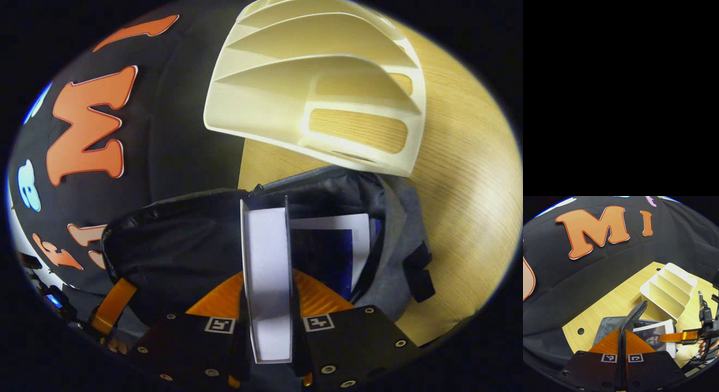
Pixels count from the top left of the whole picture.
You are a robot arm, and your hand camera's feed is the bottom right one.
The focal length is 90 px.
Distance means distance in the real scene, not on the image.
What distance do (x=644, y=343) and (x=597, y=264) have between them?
0.46 m

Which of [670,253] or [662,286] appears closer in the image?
[662,286]

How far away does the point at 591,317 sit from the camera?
549 mm

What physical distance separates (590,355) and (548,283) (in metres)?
0.41

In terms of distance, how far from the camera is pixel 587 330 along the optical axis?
0.48 meters

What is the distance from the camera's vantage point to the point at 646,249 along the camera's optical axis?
64.7cm

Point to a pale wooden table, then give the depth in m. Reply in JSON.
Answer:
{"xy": [611, 302], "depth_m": 0.611}

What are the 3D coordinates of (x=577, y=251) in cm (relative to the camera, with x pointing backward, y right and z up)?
(-30.8, -19.2, 21.8)

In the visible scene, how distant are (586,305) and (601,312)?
124 millimetres

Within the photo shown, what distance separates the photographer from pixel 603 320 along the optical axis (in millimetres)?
471

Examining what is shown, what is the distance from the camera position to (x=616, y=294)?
0.66 meters

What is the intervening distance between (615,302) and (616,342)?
508 mm

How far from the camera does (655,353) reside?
0.06m

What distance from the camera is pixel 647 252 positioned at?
69.1 centimetres

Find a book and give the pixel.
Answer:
[656, 333]

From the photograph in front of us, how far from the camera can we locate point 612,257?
1.559 ft

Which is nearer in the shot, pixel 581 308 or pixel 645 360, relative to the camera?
pixel 645 360

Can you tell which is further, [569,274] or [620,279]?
[620,279]

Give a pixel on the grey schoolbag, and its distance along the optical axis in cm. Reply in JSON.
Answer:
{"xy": [609, 326], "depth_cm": 43.7}

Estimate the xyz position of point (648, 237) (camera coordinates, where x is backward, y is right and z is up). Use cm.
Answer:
(-56.1, 23.5, 54.2)
